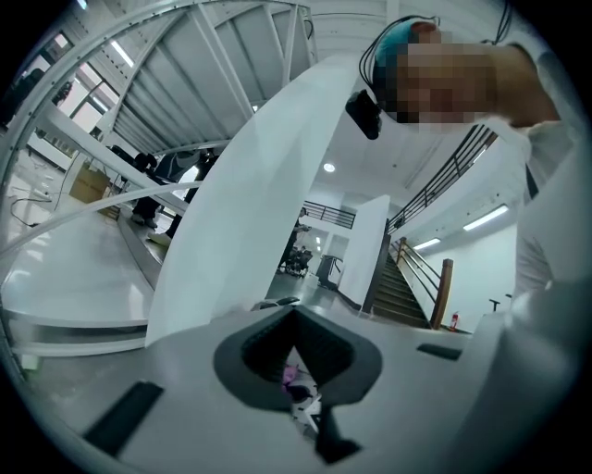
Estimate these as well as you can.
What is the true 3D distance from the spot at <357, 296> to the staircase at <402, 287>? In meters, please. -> 1.39 m.
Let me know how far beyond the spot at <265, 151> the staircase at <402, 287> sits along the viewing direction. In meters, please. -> 2.22 m.
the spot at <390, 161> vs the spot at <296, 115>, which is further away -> The spot at <390, 161>.
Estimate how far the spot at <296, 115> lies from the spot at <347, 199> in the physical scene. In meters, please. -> 6.40 m.
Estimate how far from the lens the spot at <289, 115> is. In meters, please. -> 0.35 m.
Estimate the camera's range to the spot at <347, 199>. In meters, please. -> 6.10 m.
